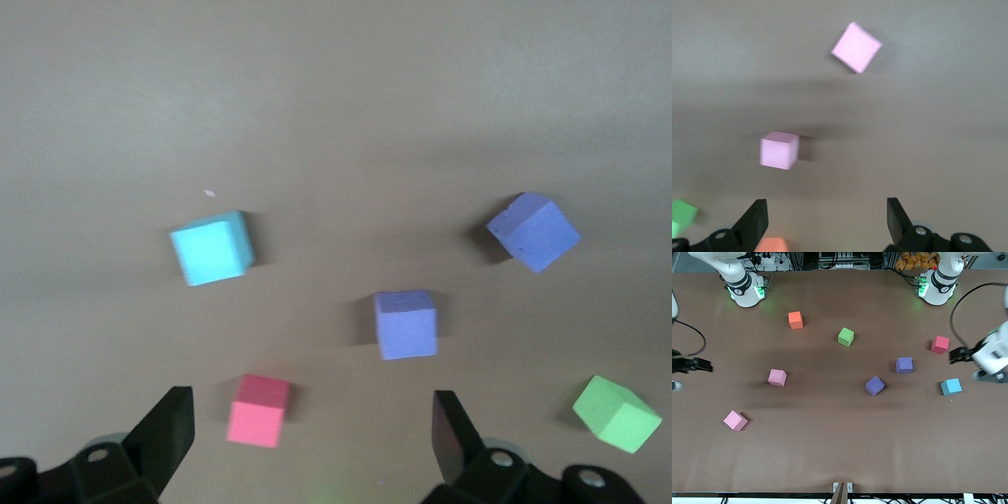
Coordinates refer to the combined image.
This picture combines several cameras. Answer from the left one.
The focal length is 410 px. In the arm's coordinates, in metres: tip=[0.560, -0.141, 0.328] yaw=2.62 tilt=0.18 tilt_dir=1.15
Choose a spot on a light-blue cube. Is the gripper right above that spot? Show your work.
Light-blue cube: pixel (213, 249)
Spot straight below the gripper: (325, 233)
Gap right in the picture ≈ -0.116 m
Gap up in the picture ≈ -0.001 m
Picture right, in the arm's axes = (cos(yaw), sin(yaw)) = (cos(2.62), sin(2.62)) = (-0.867, 0.498)
Picture up, in the arm's axes = (-sin(yaw), cos(yaw)) = (-0.498, -0.867)
Move = gap right × picture right + gap up × picture up = -0.116 × (-0.867, 0.498) + (-0.001) × (-0.498, -0.867) = (0.101, -0.057) m
Goal = tip + move = (0.560, -0.141) + (0.101, -0.057) = (0.661, -0.198) m
Distance to move = √(0.101² + (-0.057)²) = 0.116 m
Lined up (within 0.02 m)? 0.116 ≥ 0.02, so no
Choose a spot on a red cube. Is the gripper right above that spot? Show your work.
Red cube: pixel (259, 410)
Spot straight below the gripper: (325, 233)
Gap right in the picture ≈ -0.086 m
Gap up in the picture ≈ -0.207 m
Picture right, in the arm's axes = (cos(yaw), sin(yaw)) = (cos(2.62), sin(2.62)) = (-0.867, 0.498)
Picture up, in the arm's axes = (-sin(yaw), cos(yaw)) = (-0.498, -0.867)
Move = gap right × picture right + gap up × picture up = -0.086 × (-0.867, 0.498) + (-0.207) × (-0.498, -0.867) = (0.178, 0.137) m
Goal = tip + move = (0.560, -0.141) + (0.178, 0.137) = (0.738, -0.004) m
Distance to move = √(0.178² + 0.137²) = 0.225 m
Lined up (within 0.02 m)? 0.225 ≥ 0.02, so no
